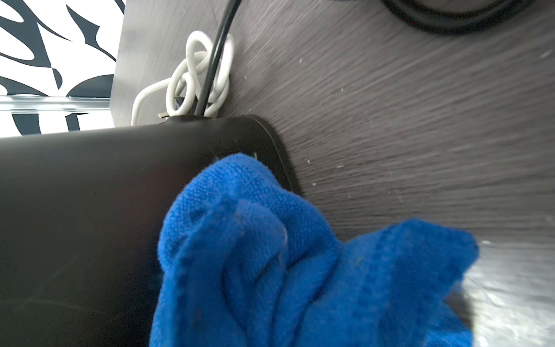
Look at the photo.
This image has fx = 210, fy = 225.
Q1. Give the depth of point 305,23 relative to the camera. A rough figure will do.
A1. That's 12 centimetres.

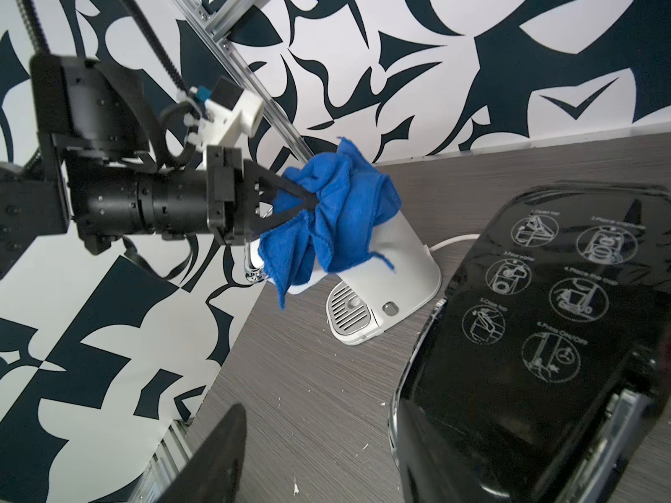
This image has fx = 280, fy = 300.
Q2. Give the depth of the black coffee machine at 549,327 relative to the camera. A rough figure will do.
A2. That's 14 centimetres.

